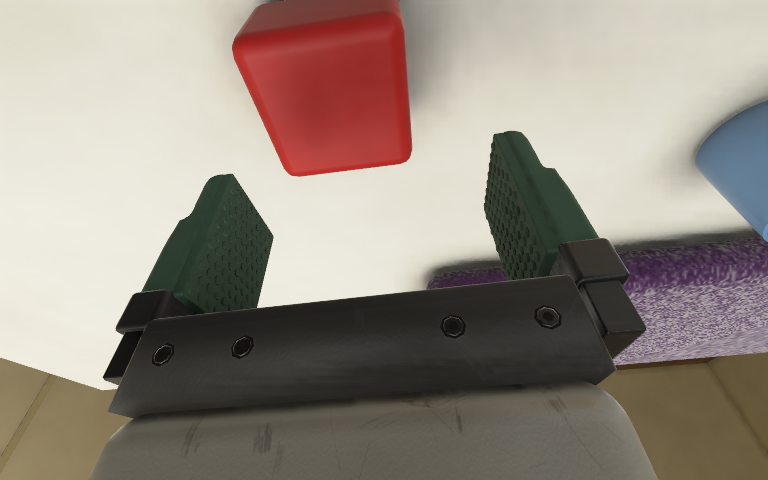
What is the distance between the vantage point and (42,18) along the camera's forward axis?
0.166 m

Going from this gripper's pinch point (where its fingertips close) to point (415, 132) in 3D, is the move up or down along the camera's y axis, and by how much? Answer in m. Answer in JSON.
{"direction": "up", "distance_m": 0.056}

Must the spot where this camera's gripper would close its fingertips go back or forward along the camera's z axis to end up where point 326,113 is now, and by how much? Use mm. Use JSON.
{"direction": "forward", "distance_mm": 24}

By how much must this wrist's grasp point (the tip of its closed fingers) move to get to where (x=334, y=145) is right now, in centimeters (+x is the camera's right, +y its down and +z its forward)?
(-1.9, -3.0, 3.8)

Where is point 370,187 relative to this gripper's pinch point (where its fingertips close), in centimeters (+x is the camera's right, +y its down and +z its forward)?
(-0.5, -2.4, 13.3)

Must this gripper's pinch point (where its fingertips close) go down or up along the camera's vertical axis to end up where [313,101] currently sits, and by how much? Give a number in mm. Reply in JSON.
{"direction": "up", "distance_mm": 45}

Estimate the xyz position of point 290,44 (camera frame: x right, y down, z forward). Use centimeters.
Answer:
(-3.8, -8.0, 13.1)

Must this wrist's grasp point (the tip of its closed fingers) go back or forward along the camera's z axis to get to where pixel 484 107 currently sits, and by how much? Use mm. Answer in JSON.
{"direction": "forward", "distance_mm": 83}

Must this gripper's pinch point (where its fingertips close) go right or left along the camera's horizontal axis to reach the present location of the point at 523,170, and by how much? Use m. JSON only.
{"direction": "right", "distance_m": 0.048}

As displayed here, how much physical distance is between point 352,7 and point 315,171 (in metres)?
0.079

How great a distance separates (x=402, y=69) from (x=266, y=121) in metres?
0.070

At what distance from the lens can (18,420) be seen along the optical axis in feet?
4.085

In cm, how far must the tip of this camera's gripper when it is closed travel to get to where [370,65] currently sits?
5.6

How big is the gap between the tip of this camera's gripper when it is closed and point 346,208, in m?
0.153

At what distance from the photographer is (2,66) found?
183mm

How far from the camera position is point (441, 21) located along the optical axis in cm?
17.4

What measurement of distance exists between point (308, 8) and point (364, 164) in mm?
74

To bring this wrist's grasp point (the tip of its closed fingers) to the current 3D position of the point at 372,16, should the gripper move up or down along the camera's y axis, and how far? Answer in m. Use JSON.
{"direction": "up", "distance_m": 0.070}

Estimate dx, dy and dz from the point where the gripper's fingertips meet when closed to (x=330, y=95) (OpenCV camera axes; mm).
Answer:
(-18, -47, 18)

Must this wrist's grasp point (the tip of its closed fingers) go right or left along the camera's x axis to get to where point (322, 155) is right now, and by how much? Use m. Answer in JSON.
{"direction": "left", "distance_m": 0.027}
